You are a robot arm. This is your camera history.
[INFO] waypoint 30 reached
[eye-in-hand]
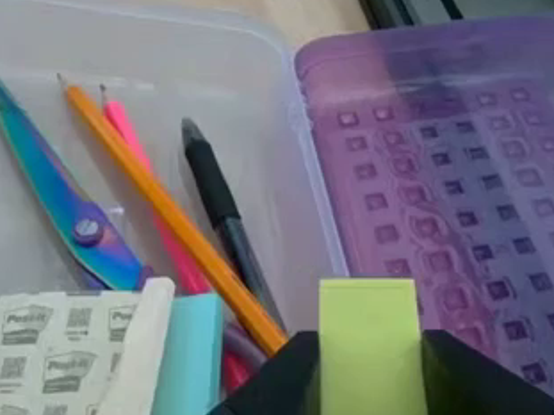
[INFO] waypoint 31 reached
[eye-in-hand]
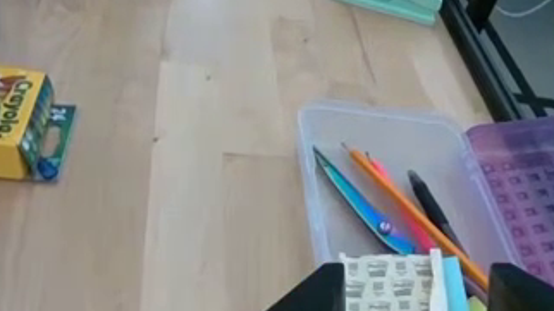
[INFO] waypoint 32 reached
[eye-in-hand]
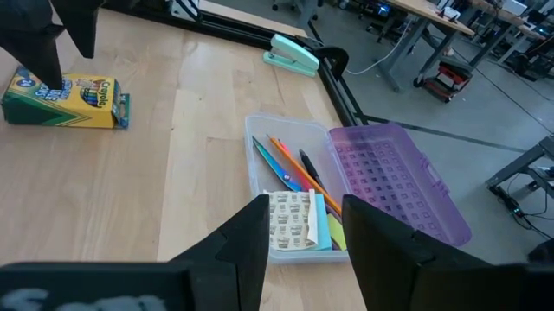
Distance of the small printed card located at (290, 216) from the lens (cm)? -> 31.8
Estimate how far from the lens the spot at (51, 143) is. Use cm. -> 29.9
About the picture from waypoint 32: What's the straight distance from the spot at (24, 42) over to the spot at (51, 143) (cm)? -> 11.0
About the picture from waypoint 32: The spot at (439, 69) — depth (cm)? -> 312.2
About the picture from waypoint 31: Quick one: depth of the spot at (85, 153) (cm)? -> 37.2
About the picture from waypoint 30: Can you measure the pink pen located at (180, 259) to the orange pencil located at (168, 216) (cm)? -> 1.5
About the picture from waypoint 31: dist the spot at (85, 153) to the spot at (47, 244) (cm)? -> 7.2
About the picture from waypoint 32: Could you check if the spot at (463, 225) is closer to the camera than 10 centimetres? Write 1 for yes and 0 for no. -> 0
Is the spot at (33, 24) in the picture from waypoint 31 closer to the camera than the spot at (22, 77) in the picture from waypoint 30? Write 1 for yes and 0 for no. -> 0
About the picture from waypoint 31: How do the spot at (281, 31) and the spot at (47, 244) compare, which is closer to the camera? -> spot at (47, 244)
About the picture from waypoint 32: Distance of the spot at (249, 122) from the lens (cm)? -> 39.0
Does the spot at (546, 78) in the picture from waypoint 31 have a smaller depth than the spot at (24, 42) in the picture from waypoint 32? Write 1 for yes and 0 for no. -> 0
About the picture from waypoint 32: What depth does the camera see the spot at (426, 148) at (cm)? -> 225.5
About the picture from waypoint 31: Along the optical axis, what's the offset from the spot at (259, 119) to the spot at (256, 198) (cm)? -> -5.8
